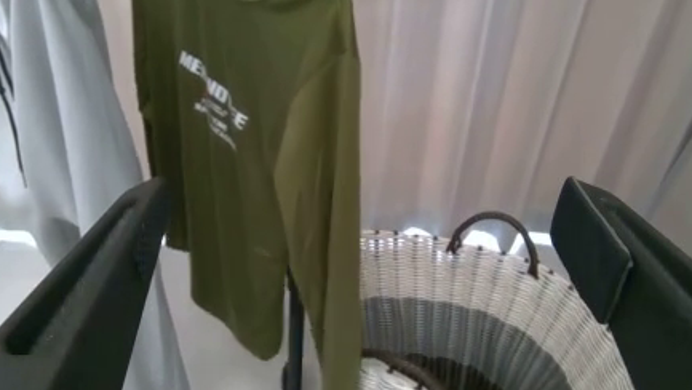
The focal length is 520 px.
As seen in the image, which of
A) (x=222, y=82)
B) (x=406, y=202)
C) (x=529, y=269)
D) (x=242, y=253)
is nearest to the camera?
(x=222, y=82)

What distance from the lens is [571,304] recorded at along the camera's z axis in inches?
31.94

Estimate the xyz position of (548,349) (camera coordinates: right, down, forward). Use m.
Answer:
(0.341, 0.259, 0.870)

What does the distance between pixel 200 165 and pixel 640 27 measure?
1257mm

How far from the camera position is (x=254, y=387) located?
1.138 m

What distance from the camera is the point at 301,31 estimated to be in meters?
0.459

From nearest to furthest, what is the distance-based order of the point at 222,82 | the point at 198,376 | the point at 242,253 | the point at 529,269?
the point at 222,82, the point at 242,253, the point at 529,269, the point at 198,376

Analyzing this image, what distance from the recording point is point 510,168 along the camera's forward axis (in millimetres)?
1570

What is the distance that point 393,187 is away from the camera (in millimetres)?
1561

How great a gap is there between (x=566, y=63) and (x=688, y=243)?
54.6cm

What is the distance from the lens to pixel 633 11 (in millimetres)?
1339

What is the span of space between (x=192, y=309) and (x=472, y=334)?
71.1 cm

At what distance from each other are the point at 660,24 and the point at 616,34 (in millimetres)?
114

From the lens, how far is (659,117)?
4.963 ft

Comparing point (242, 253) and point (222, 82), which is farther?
point (242, 253)

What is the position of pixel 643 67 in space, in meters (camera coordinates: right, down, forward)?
(0.808, -0.346, 1.430)

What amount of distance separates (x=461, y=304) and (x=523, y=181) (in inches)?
30.03

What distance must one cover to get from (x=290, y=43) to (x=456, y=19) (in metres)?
0.926

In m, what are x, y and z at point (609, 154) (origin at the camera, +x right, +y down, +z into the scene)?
(0.796, -0.124, 1.583)

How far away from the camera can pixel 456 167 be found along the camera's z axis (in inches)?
60.86

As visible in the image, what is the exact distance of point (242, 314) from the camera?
0.706 m

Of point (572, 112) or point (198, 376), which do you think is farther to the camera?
point (572, 112)
